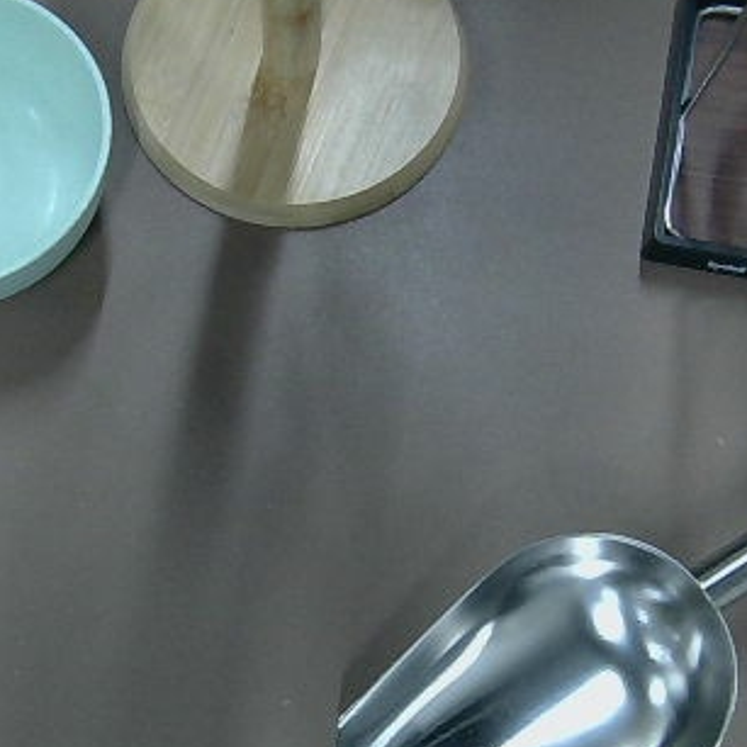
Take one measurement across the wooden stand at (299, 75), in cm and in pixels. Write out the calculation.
True size ≈ 14.5 cm
Endpoints: (125, 75), (463, 75)
Apparent size = 463 - 125 = 338 px
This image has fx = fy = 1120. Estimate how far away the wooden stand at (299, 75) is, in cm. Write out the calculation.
Depth = focal length × true size / apparent size = 1120 × 14.5 / 338 = 48.0 cm
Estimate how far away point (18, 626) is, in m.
0.440
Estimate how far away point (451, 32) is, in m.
0.487
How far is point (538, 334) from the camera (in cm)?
46.6
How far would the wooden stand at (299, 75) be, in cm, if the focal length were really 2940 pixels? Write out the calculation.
Depth = focal length × true size / apparent size = 2940 × 14.5 / 338 = 126.1 cm
